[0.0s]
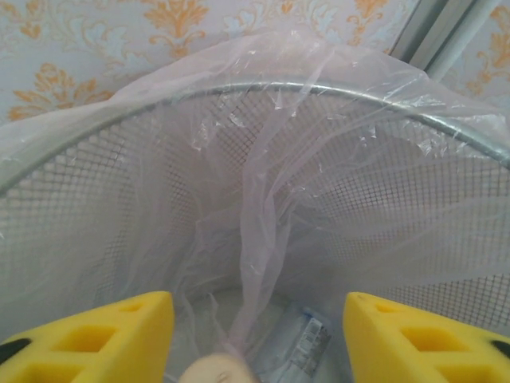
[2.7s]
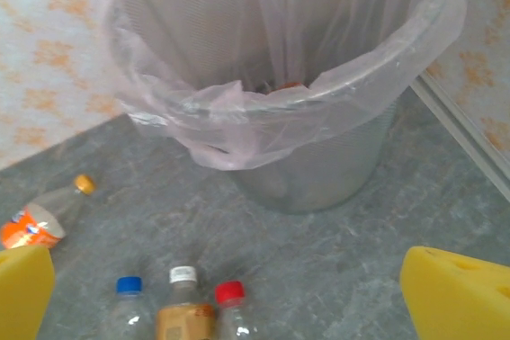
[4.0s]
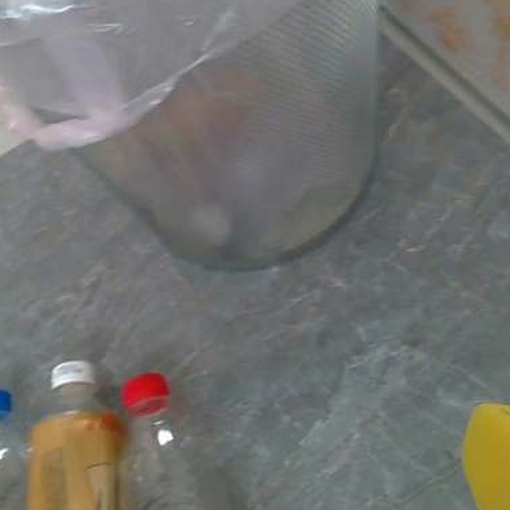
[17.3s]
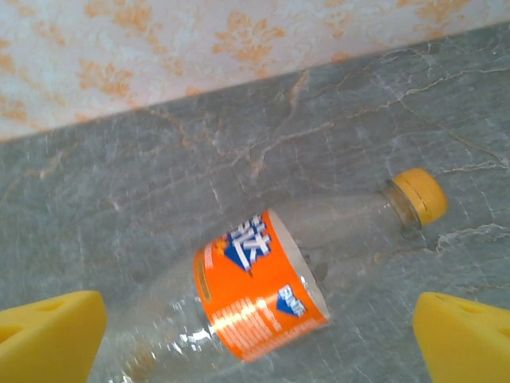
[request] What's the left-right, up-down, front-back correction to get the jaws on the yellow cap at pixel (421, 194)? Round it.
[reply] Right: 8 cm, then up: 0 cm, then forward: 7 cm
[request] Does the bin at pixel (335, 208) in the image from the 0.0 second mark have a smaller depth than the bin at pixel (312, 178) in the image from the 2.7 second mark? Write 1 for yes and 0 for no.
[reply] 1
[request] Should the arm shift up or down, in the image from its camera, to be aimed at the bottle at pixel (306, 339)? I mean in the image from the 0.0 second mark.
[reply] Down
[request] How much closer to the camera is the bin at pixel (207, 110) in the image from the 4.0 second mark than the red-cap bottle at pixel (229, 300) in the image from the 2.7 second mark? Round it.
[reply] 12 cm
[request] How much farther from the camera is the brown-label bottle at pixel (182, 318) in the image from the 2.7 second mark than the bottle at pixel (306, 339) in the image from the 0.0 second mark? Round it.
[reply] 7 cm
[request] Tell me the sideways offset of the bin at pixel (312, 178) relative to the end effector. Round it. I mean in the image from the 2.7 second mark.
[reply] Right: 8 cm
